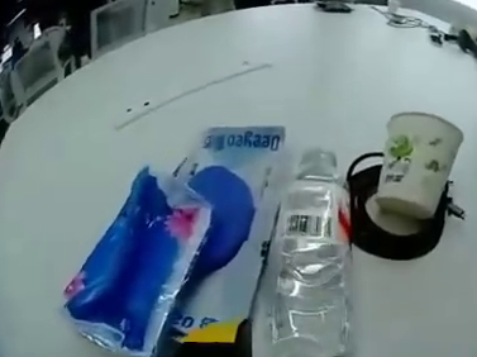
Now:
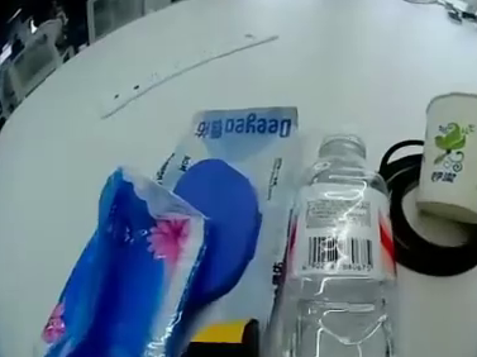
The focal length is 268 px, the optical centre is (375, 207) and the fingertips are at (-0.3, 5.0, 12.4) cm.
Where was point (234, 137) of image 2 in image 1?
[234, 149]
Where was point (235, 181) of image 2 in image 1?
[235, 183]
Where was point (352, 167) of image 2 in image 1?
[324, 174]
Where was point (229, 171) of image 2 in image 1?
[230, 175]
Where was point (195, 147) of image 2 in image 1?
[202, 156]
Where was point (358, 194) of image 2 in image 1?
[328, 195]
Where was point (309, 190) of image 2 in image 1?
[291, 192]
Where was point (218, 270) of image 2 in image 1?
[220, 247]
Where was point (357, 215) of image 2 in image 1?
[325, 211]
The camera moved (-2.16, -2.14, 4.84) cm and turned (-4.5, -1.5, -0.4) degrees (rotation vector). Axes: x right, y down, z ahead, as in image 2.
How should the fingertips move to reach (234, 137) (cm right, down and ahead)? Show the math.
Match in image 1: (234, 149)
Lens distortion: large, but it mostly cancels out here
With the camera's turn undone = (234, 149) rotated by (4.5, 1.5, 0.4) degrees = (241, 127)
Parallax in y = 127 - 137 = -10 px
Pixels from centre = 127 - 207 = -80 px
Depth = (focal length · move down - pixels from centre · move ahead) / parallax = (268 · (-2.14) - (-80) · 4.84) / (-10) = (-573.52 - (-387.2)) / (-10) = -186.32 / (-10) = 18.6 cm
Right of the camera ≈ -11.1 cm
Down from the camera ≈ -5.6 cm
Offset = (right, down, depth) - fingertips = (-11.1, -5.6, 18.6) - (-0.3, 5.0, 12.4) = (-10.8, -10.6, 6.2) cm
Between the fingers? no
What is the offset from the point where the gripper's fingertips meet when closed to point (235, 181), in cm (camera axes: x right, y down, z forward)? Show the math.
Match in image 1: (235, 183)
Lens distortion: large, but it mostly cancels out here
With the camera's turn undone = (235, 183) rotated by (4.5, 1.5, 0.4) degrees = (243, 161)
Parallax in y = 161 - 181 = -20 px
Pixels from centre = 161 - 207 = -46 px
Depth = (focal length · move down - pixels from centre · move ahead) / parallax = (268 · (-2.14) - (-46) · 4.84) / (-20) = (-573.52 - (-222.64)) / (-20) = -350.88 / (-20) = 17.5 cm
Right of the camera ≈ -10.1 cm
Down from the camera ≈ -1.9 cm
Offset = (right, down, depth) - fingertips = (-10.1, -1.9, 17.5) - (-0.3, 5.0, 12.4) = (-9.8, -6.9, 5.1) cm
Between the fingers? no
